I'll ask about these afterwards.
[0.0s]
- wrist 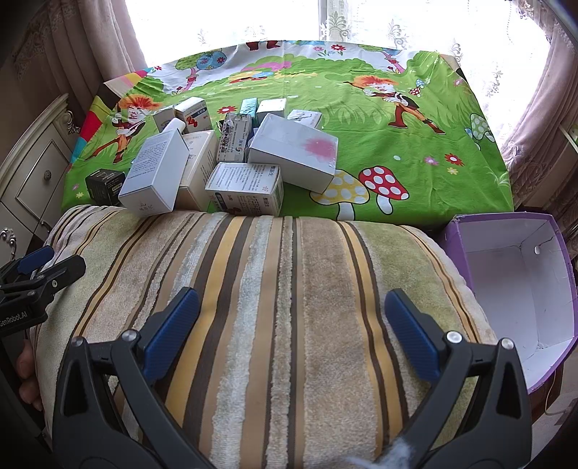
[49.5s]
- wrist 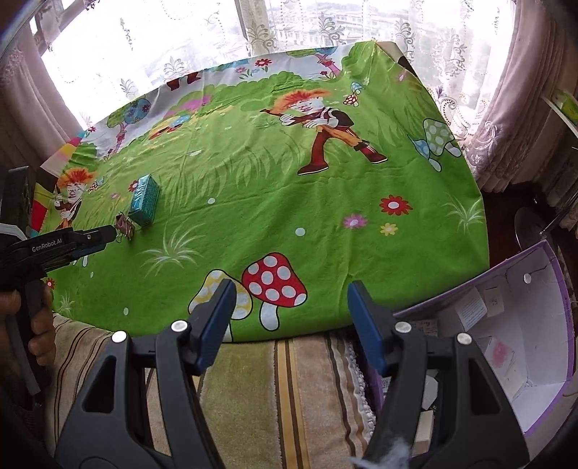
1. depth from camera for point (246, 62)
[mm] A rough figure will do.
479 millimetres
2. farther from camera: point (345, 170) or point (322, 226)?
point (345, 170)
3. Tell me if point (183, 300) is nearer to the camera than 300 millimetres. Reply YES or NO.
YES
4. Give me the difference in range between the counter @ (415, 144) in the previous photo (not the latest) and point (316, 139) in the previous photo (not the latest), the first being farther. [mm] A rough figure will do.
53 millimetres
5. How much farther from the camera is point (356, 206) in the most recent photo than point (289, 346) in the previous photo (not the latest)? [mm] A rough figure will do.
145 millimetres
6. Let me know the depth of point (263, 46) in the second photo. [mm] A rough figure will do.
461 millimetres
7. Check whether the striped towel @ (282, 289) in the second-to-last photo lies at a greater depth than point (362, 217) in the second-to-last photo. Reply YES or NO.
NO
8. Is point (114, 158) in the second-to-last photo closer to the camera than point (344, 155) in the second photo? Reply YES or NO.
NO
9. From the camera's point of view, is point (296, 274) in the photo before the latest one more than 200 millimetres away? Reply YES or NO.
NO
